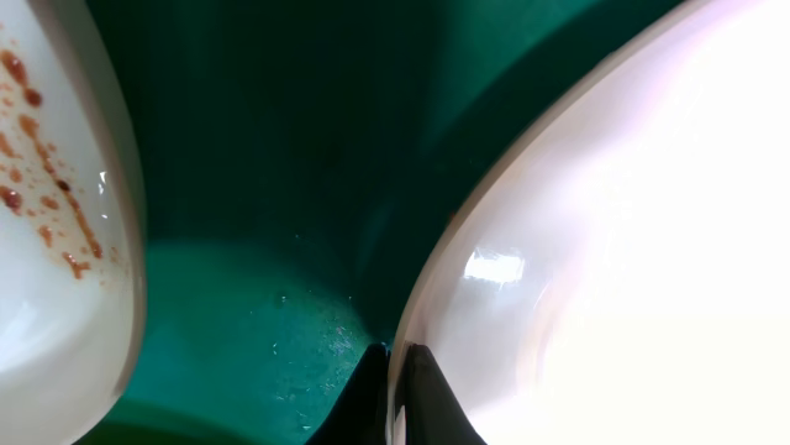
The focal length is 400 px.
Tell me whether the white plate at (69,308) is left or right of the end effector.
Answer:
left
